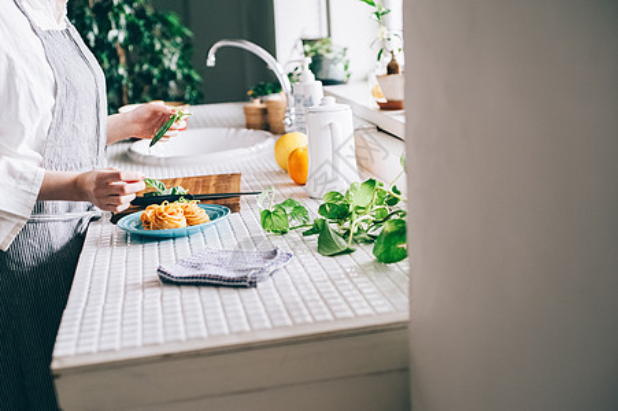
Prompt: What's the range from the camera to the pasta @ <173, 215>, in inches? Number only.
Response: 84.8

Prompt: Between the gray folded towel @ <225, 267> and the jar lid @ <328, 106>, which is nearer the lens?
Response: gray folded towel

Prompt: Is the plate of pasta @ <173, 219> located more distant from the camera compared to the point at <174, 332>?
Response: yes

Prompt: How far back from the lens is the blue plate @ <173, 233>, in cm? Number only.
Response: 213.9

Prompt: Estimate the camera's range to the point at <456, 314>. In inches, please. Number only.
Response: 60.8

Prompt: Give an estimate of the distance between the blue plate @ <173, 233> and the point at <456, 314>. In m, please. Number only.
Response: 0.791

